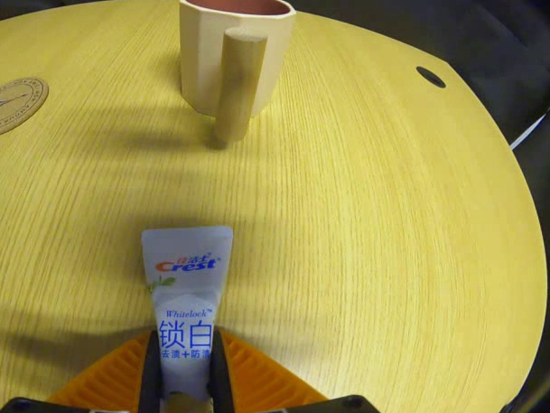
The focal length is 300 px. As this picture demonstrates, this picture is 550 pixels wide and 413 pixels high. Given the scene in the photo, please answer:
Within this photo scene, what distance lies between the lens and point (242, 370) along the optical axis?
9.7cm

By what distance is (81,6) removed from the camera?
0.989 feet

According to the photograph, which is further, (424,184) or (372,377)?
(424,184)

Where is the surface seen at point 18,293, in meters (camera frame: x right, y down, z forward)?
(-0.144, 0.060, 0.114)

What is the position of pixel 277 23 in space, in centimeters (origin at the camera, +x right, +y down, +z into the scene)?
(1.2, -12.3, 14.6)

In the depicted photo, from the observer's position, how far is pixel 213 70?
0.173 meters

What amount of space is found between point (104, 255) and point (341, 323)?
0.147m

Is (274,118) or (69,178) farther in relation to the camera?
(274,118)

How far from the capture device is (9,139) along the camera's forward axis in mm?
159

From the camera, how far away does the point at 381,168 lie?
0.227m

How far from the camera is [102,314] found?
4.99 inches

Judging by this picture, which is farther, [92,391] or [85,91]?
[85,91]

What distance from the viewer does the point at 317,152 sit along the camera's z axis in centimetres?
21.7

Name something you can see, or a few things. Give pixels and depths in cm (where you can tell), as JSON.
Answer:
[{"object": "cup", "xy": [236, 49], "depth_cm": 11.9}, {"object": "desktop", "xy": [371, 239], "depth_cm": 19.2}, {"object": "toothpaste", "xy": [186, 302]}]

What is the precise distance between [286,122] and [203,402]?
0.708ft

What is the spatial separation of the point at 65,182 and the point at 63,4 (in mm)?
475

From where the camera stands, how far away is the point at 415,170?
0.787 feet

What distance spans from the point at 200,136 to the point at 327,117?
0.370 ft
